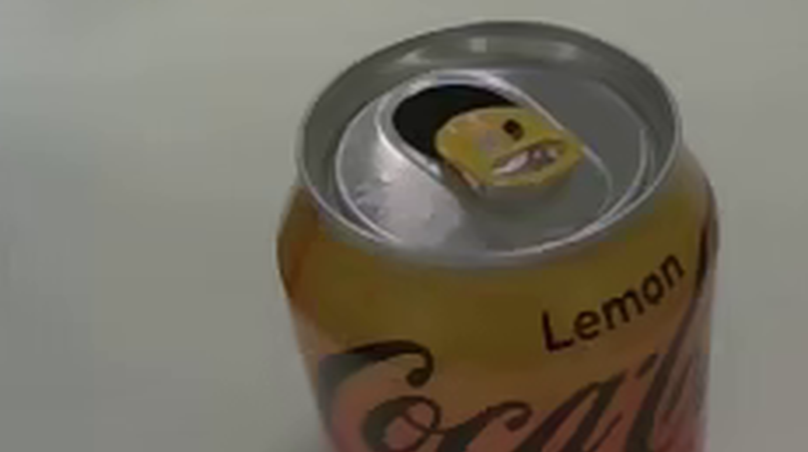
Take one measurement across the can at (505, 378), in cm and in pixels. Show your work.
True span ≈ 5.9 cm
Edges: (313, 378), (704, 378)
Apparent span = 704 - 313 = 391 px
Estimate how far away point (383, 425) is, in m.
0.195
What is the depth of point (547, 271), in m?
0.179
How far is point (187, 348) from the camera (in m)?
0.338
